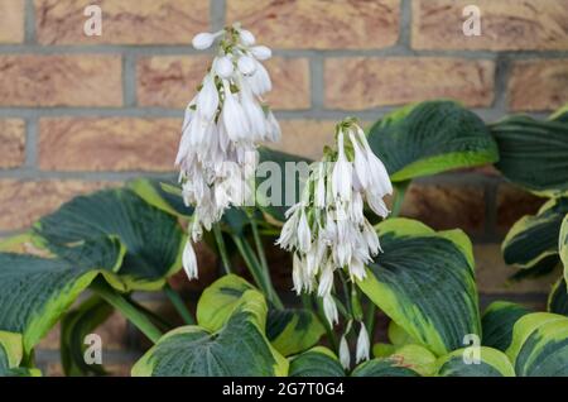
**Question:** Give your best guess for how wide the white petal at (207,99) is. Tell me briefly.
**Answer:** 0.02 m wide.

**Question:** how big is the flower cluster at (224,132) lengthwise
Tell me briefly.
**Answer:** 0.25 m end to end.

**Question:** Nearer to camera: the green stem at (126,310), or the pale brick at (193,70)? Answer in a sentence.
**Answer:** That would be the green stem.

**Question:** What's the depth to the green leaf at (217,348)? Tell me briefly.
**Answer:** About 1.31 m from the camera.

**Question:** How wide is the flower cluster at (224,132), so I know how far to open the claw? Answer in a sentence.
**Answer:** That'd be about 0.09 m.

